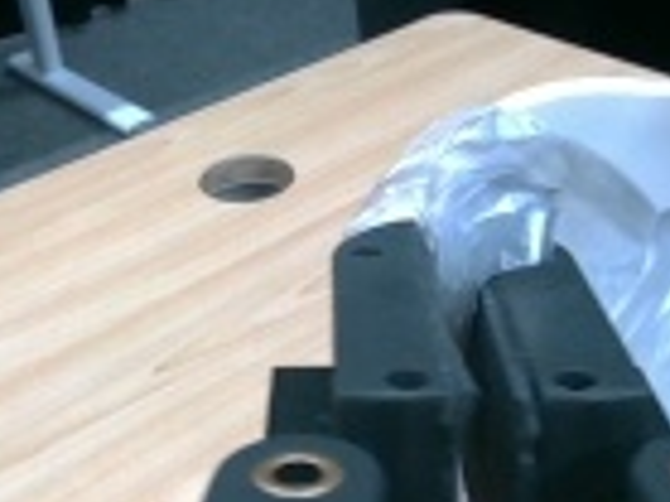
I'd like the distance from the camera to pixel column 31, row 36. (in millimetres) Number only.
2207
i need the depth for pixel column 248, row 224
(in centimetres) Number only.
51.1
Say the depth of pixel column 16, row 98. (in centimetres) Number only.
222.4
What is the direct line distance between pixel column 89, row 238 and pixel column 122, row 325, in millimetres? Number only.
76
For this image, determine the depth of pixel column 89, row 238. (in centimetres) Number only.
50.8
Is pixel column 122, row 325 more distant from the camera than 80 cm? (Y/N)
N
